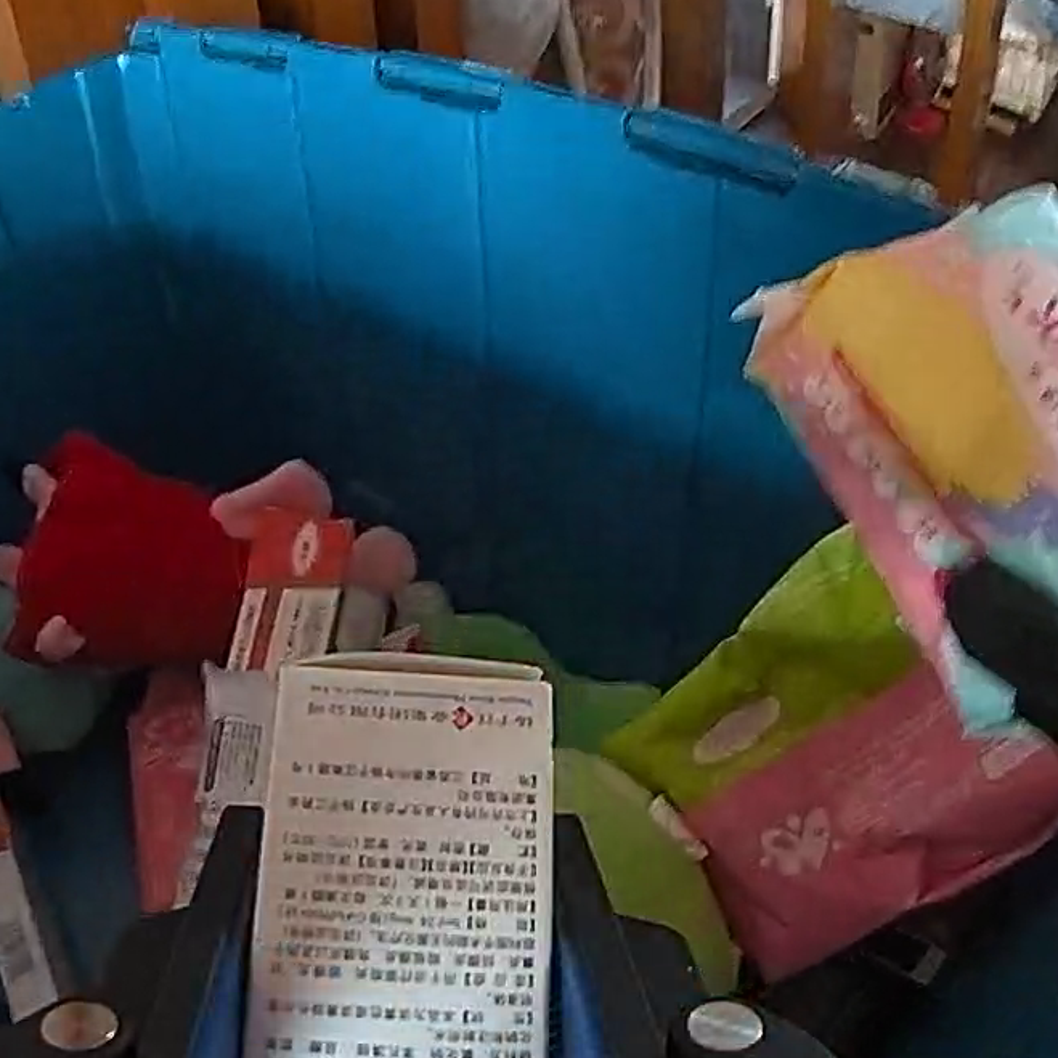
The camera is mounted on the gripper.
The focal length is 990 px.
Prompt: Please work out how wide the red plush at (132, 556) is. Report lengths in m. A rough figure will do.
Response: 0.10

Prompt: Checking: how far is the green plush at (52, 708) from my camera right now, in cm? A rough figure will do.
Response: 46

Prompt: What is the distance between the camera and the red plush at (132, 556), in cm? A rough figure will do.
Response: 41

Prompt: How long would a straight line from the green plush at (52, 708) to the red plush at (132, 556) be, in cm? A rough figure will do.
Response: 10

